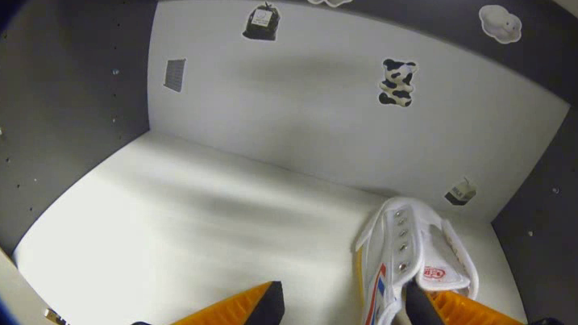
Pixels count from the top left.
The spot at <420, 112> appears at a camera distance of 22.3 centimetres.
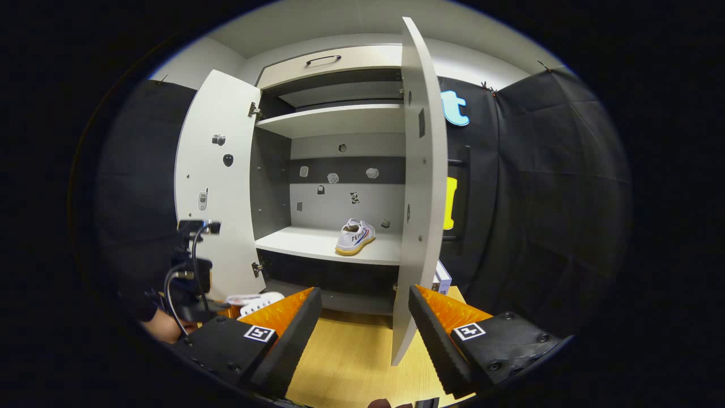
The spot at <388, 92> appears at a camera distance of 54.6 centimetres.
